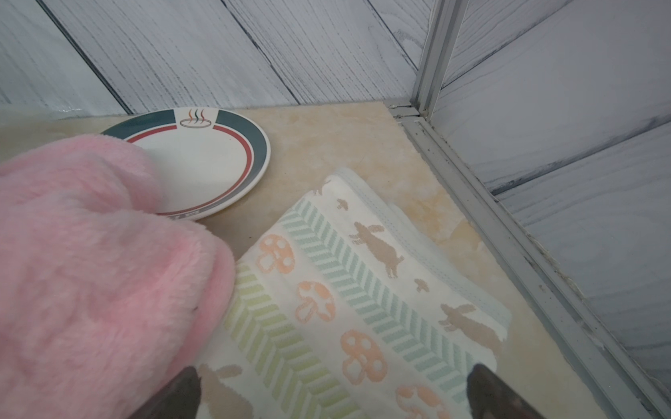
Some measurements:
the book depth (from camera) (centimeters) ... Not in this picture.
rimmed plate position in the image ... (x=213, y=158)
